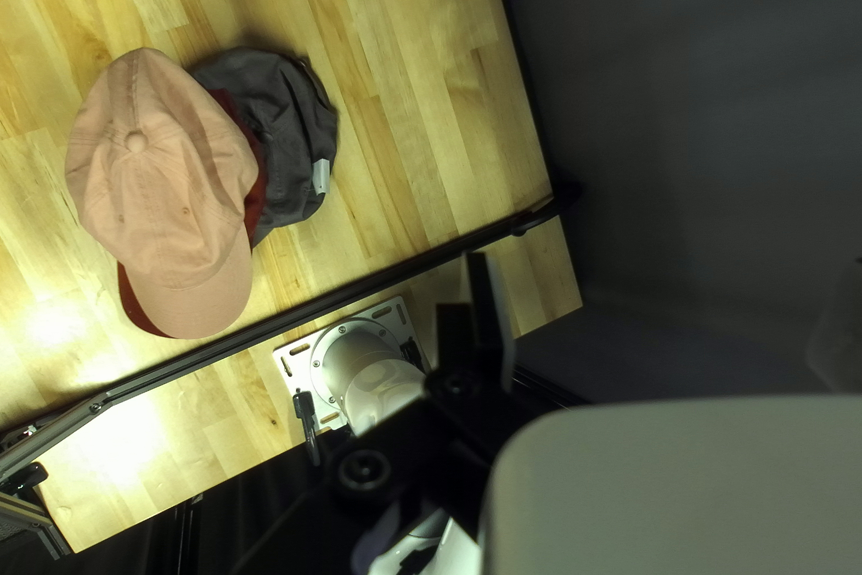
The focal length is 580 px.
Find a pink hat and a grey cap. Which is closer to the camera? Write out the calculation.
Pink hat: at (159, 155), depth ~ 52.2 cm
Grey cap: at (269, 81), depth ~ 61.3 cm
Depths: 52.2 < 61.3
Answer: pink hat
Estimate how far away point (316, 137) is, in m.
0.652
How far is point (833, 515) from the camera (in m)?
0.062
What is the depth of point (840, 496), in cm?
6.4
